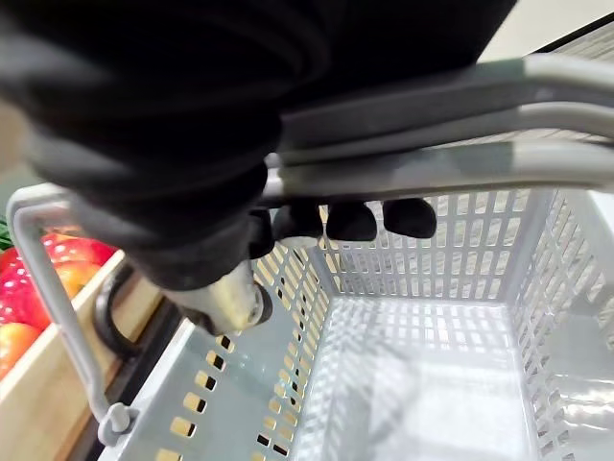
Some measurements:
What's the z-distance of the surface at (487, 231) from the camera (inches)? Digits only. 10.5
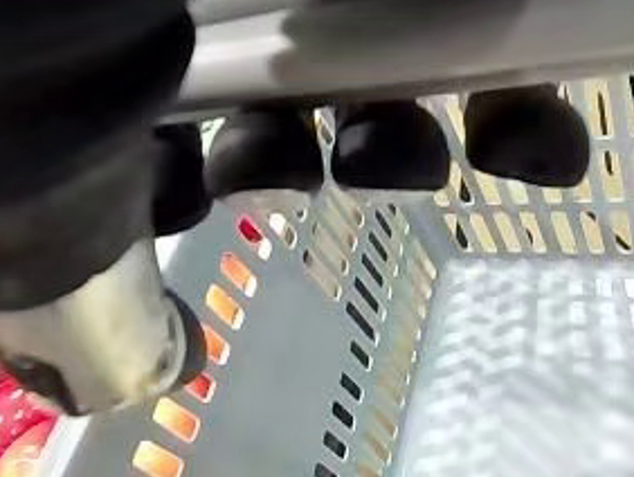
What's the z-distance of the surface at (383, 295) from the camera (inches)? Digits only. 13.9
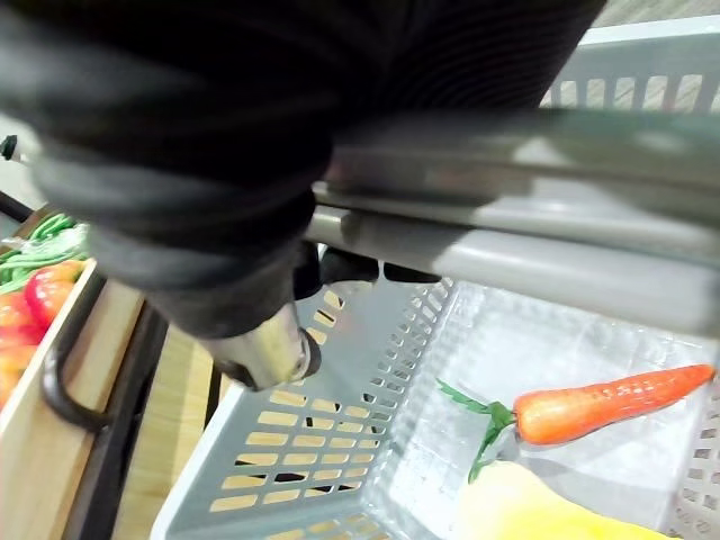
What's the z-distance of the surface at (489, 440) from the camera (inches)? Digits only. 11.1
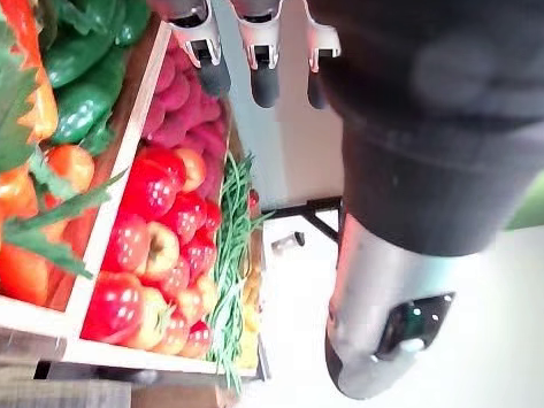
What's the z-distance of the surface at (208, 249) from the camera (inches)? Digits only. 22.2
